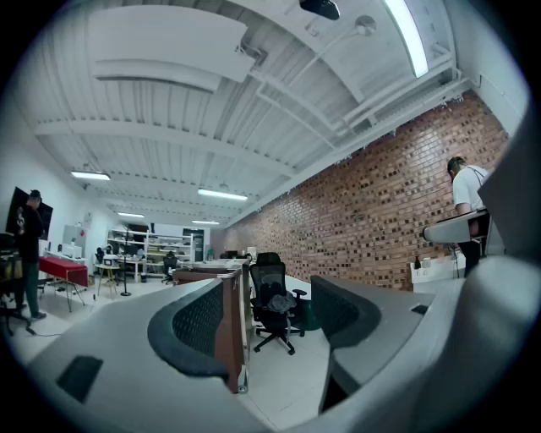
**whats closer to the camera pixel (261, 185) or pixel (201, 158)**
From the camera's viewpoint, the closer of pixel (261, 185) and pixel (201, 158) is pixel (201, 158).

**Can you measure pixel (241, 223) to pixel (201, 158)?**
Straight-line distance, pixel (241, 223) to pixel (201, 158): 3.12 m.

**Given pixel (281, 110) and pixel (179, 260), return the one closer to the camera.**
Looking at pixel (281, 110) and pixel (179, 260), the camera sits closer to pixel (281, 110).

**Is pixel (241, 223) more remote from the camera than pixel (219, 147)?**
Yes.

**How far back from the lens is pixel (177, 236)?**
Pixel (177, 236) has a depth from the camera of 4.96 m.

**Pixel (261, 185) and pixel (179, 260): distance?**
Pixel (261, 185) and pixel (179, 260) are 4.85 m apart.

